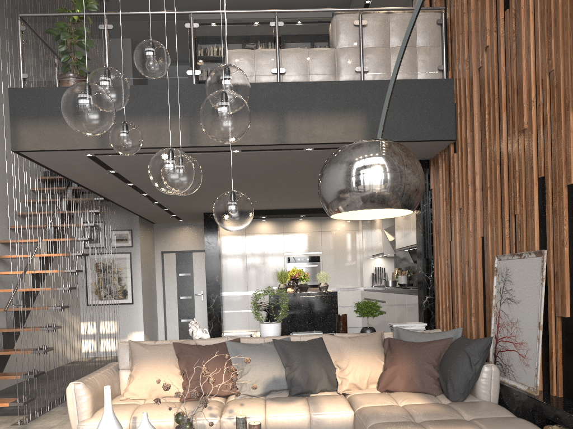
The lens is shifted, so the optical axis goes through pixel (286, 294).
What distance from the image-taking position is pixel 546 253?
3.37m

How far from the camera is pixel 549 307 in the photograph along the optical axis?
3.34m

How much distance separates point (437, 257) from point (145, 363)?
10.9 feet

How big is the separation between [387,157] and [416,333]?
310cm

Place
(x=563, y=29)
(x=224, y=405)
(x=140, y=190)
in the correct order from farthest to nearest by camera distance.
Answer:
(x=140, y=190)
(x=224, y=405)
(x=563, y=29)

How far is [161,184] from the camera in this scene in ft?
8.16

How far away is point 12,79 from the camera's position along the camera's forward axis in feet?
23.2

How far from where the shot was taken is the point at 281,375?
403 centimetres

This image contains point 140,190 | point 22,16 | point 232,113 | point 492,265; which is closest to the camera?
point 232,113

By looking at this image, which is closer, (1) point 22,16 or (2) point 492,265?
(2) point 492,265

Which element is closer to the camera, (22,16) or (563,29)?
(563,29)

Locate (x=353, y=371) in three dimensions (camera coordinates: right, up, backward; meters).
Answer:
(0.55, -0.63, -4.00)

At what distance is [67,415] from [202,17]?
6.72 m

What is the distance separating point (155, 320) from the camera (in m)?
10.3

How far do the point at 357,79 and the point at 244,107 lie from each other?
3.11 meters

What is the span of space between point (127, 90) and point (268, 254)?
701cm

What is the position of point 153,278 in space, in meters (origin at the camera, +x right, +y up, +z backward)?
(-2.79, 0.33, -10.25)

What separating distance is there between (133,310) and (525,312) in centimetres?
742

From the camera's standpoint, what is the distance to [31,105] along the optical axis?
4683mm

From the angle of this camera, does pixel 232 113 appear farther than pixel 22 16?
No

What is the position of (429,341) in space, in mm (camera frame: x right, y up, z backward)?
(1196, -398, -4096)

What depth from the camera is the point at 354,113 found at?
4795mm

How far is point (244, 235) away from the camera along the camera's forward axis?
9.50m
